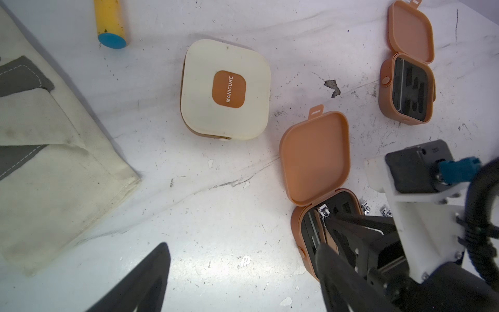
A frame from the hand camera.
Distance from the fingertips to the brown label @ (229, 82): 17.7 cm.
